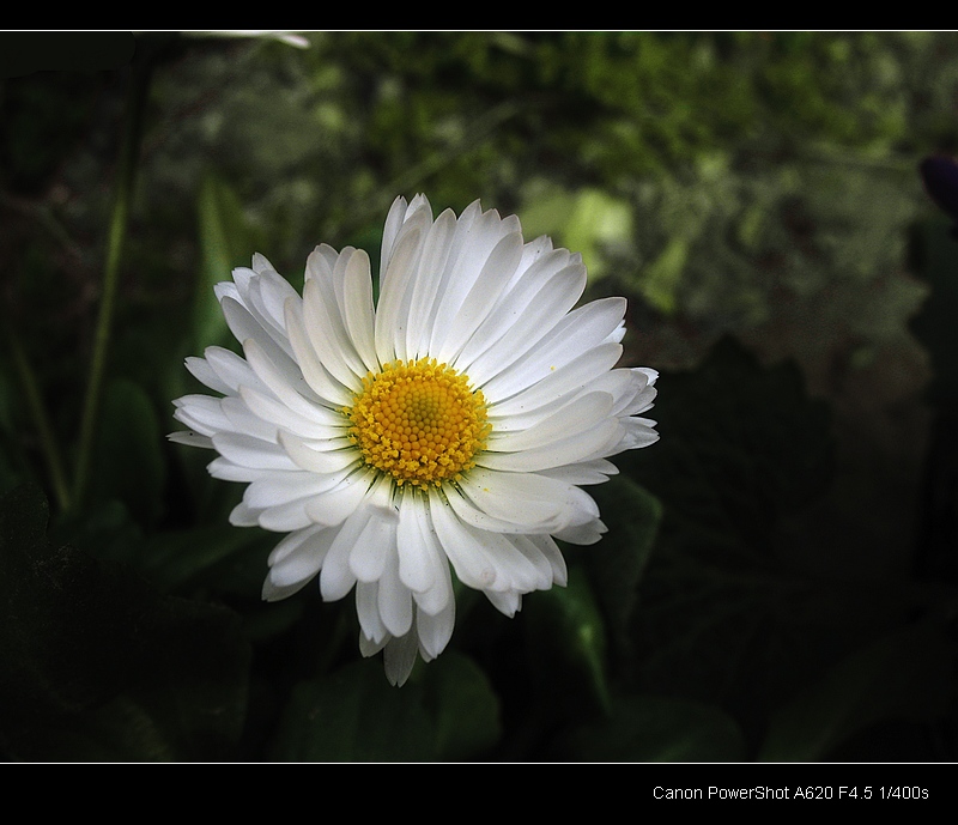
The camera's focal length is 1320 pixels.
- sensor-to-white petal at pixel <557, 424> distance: 9.0 cm
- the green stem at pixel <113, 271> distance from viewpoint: 11.2 cm
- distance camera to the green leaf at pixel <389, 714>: 10.6 cm
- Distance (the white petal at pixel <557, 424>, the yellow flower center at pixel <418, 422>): 1.0 cm
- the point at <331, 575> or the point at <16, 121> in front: the point at <331, 575>
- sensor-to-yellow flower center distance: 9.4 cm
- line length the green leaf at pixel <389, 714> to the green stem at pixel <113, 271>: 4.4 cm
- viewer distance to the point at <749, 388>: 12.7 cm
